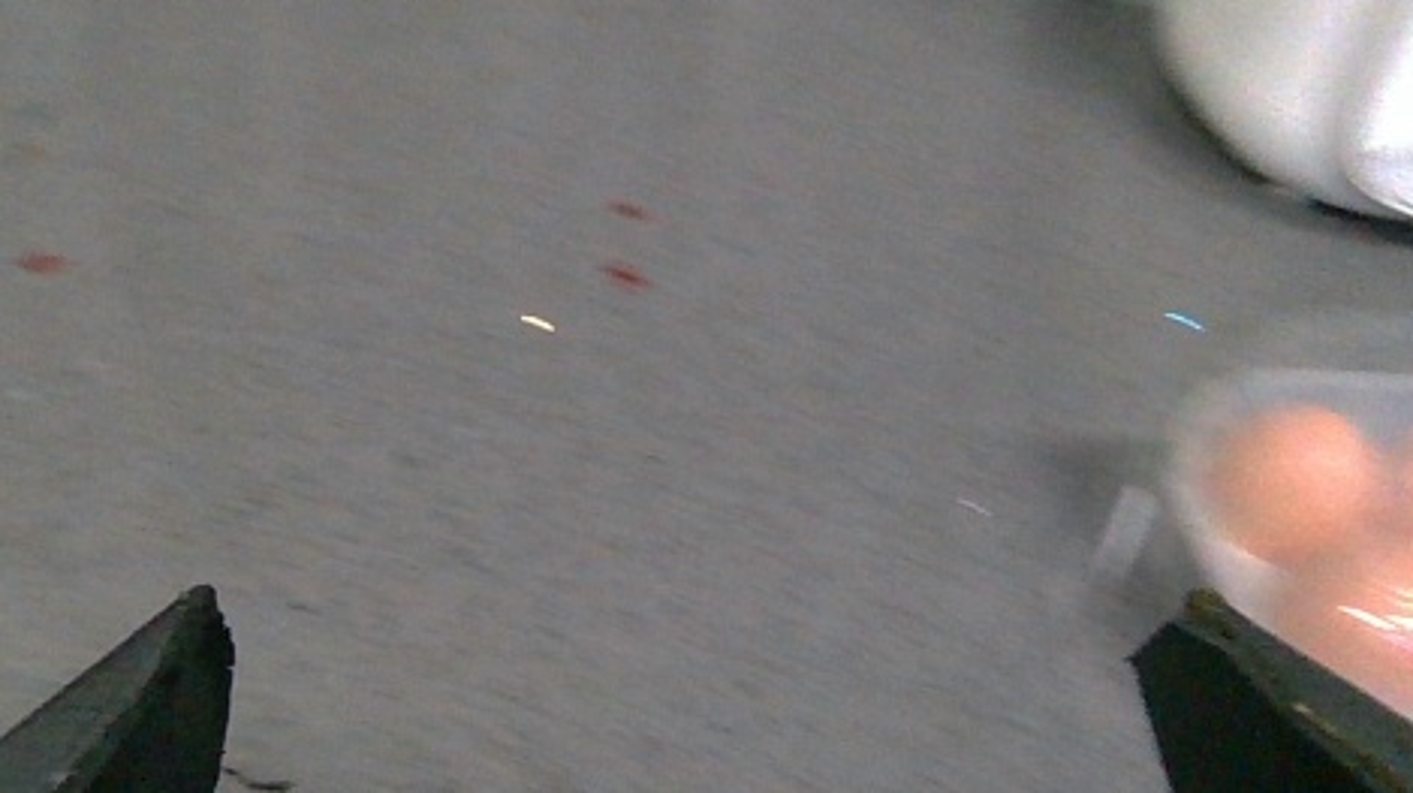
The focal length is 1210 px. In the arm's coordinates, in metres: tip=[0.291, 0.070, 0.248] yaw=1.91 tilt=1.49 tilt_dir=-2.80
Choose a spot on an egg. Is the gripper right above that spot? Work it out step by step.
Egg: pixel (1293, 483)
Spot straight below the gripper: below the picture
Offset right in the picture ~ 0.169 m
Offset up in the picture ~ 0.155 m
Picture right, in the arm's axes = (cos(yaw), sin(yaw)) = (cos(1.91), sin(1.91)) = (-0.333, 0.943)
Picture up, in the arm's axes = (-sin(yaw), cos(yaw)) = (-0.943, -0.333)
Move = offset right * picture right + offset up * picture up = 0.169 * (-0.333, 0.943) + 0.155 * (-0.943, -0.333) = (-0.202, 0.108) m
Target = tip + move = (0.291, 0.070) + (-0.202, 0.108) = (0.089, 0.178) m
Distance to move = sqrt((-0.202)**2 + 0.108**2) = 0.229 m
Lined up (within 0.02 m)? 0.229 >= 0.02, so no
